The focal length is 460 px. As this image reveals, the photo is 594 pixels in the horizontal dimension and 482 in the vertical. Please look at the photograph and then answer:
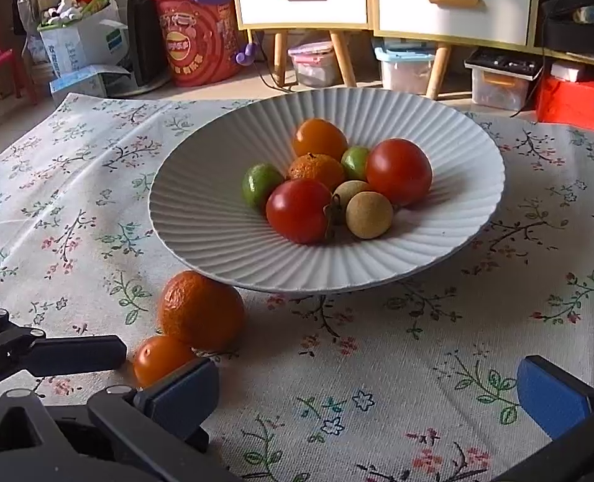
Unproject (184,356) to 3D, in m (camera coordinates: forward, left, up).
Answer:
(0.195, 0.050, -0.050)

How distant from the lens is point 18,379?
221 millimetres

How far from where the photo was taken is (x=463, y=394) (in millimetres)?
179

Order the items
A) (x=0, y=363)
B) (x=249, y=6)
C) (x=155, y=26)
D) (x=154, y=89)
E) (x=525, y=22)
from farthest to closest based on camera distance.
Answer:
1. (x=154, y=89)
2. (x=155, y=26)
3. (x=249, y=6)
4. (x=525, y=22)
5. (x=0, y=363)

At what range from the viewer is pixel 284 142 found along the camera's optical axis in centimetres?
32.4

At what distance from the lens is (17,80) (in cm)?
170.0

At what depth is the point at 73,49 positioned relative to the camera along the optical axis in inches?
54.77

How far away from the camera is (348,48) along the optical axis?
115.9 cm

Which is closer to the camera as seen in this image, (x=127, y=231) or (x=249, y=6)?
(x=127, y=231)

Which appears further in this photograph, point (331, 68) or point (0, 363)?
point (331, 68)

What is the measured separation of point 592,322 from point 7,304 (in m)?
0.353

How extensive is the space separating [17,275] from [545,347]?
33.5 centimetres

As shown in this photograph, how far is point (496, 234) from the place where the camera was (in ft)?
0.823

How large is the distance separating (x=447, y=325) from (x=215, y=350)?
110mm

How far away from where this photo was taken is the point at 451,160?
270 millimetres

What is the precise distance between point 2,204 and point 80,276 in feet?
0.588

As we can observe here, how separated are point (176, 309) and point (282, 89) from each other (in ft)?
3.794

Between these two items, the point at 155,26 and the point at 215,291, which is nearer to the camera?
the point at 215,291

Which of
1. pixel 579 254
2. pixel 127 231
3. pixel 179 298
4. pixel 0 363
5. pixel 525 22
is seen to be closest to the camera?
pixel 0 363

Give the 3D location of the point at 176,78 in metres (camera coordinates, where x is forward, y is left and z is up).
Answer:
(1.402, 0.403, 0.521)

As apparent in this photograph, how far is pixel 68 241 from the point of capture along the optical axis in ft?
0.994

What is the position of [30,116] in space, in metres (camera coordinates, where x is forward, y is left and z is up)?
(1.533, 1.049, 0.475)

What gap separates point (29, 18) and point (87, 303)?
5.617 feet
